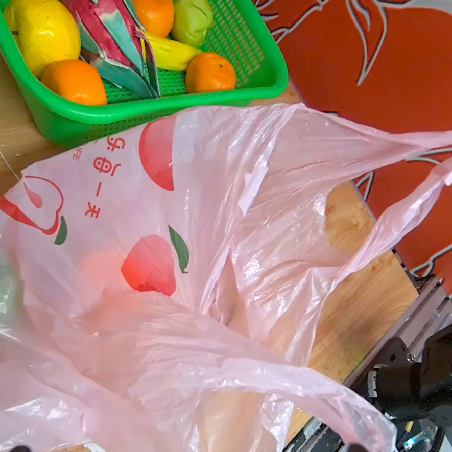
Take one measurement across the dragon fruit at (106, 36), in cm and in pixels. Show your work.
True size ≈ 7.4 cm
Edge pixels: (82, 48), (140, 22)
Size in the image = √((140 − 82)² + (48 − 22)²) = 64 px
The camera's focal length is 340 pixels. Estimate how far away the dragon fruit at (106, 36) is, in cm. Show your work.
Distance from the camera = focal length × true size ÷ size in the image = 340 × 7.4 ÷ 64 = 39.3 cm
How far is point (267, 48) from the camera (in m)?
0.49
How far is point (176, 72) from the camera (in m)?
0.52
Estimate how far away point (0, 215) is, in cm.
25.6
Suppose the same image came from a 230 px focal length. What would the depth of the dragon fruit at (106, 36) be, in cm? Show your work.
Distance from the camera = focal length × true size ÷ size in the image = 230 × 7.4 ÷ 64 = 26.6 cm
